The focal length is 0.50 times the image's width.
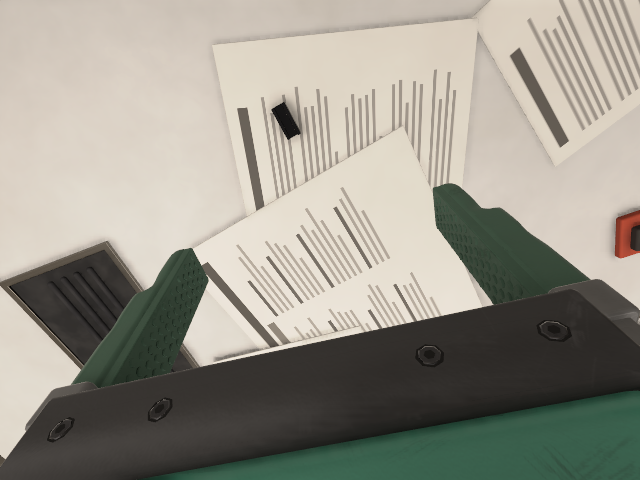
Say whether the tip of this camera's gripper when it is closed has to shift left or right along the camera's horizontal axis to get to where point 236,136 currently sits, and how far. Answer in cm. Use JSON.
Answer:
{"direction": "left", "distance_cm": 14.2}

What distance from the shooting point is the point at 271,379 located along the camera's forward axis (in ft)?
0.201

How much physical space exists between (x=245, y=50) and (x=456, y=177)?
43.0cm

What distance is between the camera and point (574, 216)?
2.240 ft

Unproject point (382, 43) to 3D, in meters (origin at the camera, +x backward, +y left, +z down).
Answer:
(-0.524, -0.099, -0.312)

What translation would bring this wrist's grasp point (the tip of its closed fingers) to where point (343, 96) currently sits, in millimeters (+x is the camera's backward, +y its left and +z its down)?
(-401, -42, -239)

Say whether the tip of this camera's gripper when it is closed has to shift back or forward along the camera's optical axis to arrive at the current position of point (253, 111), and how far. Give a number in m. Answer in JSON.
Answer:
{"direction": "forward", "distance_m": 0.403}

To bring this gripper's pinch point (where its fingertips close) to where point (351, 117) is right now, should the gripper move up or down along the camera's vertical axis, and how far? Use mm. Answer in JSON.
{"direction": "up", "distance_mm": 210}

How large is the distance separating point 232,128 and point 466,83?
0.404 m

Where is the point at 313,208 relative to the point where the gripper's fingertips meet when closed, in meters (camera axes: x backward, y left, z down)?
(-0.481, 0.009, -0.059)

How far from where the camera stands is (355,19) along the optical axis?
512 millimetres

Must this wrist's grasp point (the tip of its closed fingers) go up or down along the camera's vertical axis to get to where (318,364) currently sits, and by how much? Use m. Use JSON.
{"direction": "down", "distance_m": 0.025}

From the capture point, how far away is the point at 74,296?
0.676 meters

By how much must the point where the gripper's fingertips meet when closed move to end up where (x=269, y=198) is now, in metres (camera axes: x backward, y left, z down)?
(-0.470, 0.092, -0.077)

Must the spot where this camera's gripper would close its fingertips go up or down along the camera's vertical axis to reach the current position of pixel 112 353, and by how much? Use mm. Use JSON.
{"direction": "down", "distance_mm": 36}

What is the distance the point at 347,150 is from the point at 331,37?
177mm

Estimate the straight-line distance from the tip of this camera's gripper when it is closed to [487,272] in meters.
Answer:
0.075

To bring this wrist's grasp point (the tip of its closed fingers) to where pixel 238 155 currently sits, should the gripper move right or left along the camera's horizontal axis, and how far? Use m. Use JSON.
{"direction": "left", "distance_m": 0.142}

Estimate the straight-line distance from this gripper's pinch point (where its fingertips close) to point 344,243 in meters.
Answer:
0.520

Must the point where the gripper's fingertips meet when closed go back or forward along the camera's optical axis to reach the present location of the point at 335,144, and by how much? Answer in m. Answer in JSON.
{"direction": "forward", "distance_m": 0.434}
